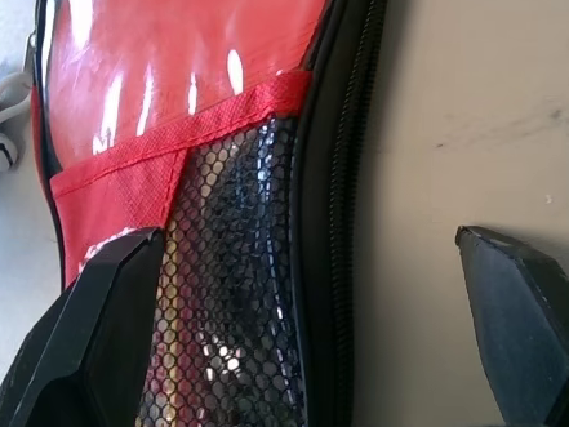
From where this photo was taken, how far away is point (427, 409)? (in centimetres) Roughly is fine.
Point (427, 409) sits 13 cm from the camera.
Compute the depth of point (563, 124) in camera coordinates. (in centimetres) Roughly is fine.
The picture puts point (563, 124) at a depth of 13 cm.
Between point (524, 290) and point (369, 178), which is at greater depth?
Between point (524, 290) and point (369, 178), the greater distance from the camera belongs to point (369, 178).
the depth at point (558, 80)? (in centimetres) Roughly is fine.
The distance between the camera and point (558, 80) comes out to 13 cm.
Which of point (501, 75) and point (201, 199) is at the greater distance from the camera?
As for point (501, 75) and point (201, 199), the farther away is point (201, 199).
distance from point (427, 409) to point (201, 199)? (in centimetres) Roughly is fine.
The actual distance between point (427, 409) and point (201, 199) is close to 9 cm.
